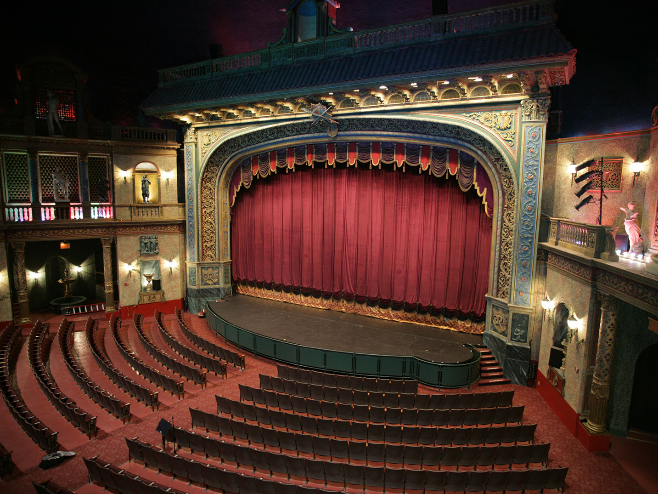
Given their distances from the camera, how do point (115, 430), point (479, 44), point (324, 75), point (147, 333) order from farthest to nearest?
point (147, 333)
point (324, 75)
point (479, 44)
point (115, 430)

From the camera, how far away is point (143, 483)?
21.3 feet

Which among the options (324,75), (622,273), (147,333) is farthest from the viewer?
(147,333)

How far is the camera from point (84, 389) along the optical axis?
10589mm

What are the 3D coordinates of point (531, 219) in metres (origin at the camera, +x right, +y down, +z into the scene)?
(5.44, -0.73, 11.17)

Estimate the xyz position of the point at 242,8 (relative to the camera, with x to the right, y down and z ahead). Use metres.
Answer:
(-3.69, -10.18, 18.05)

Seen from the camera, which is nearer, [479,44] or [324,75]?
[479,44]

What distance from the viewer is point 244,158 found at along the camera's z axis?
16.9m

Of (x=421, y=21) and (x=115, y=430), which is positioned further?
(x=421, y=21)

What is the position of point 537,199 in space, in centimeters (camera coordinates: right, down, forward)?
(555, -127, 1101)

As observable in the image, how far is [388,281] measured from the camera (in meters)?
15.1

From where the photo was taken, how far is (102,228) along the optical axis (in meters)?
16.9

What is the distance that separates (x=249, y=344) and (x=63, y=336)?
5830 mm

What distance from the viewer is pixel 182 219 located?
17923mm

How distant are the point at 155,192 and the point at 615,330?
17.0m

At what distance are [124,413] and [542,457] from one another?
27.9 feet

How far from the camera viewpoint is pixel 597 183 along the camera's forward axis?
10606mm

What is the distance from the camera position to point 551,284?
10.7 meters

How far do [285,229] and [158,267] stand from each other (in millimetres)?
5749

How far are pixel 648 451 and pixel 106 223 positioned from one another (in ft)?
59.6

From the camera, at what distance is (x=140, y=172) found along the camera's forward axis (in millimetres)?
17865

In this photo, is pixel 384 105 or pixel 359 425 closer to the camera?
pixel 359 425

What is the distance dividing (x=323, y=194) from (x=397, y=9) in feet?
23.8
